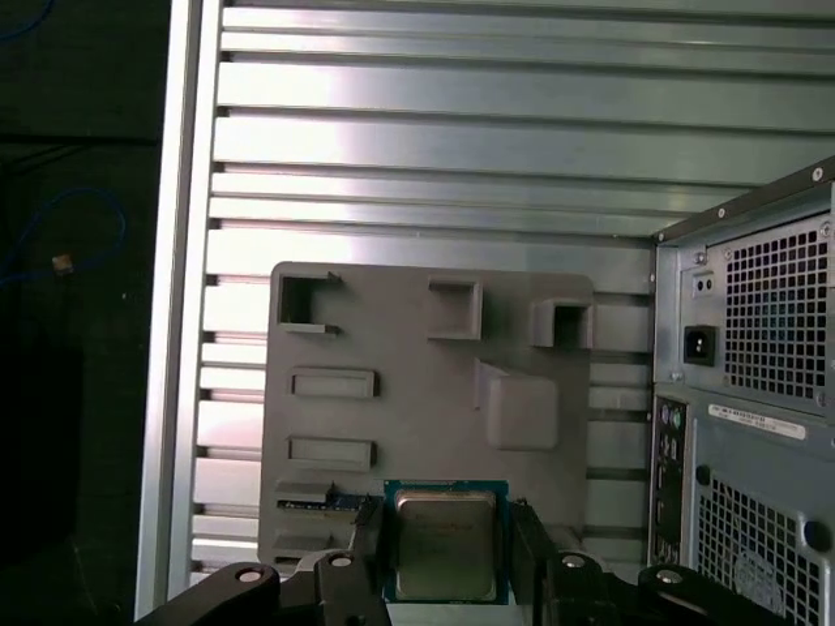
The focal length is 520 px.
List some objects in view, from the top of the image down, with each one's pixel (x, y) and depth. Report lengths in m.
1. blue cable: [111, 201]; 1.236 m
2. metal computer case: [743, 417]; 0.243 m

